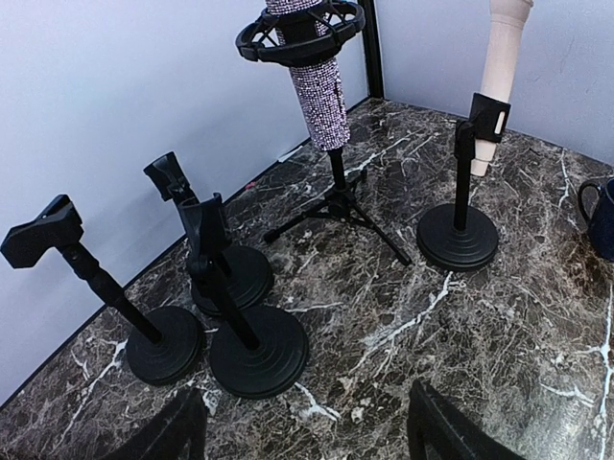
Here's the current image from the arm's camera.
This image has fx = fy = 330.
- are my fingertips right of the cream microphone near (x=508, y=13)? Yes or no?
- No
- Versus the cream microphone near (x=508, y=13), is the tripod near (x=340, y=198) further right or further left in the image?
- Left
- depth check: moving the tripod near (x=340, y=198) to the cream microphone near (x=508, y=13), does it go closer to the camera or farther from it?
- Closer
- In this photo, which way must the tripod near (x=340, y=198) travel vertically to reach the cream microphone near (x=508, y=13): up or down?
- Up
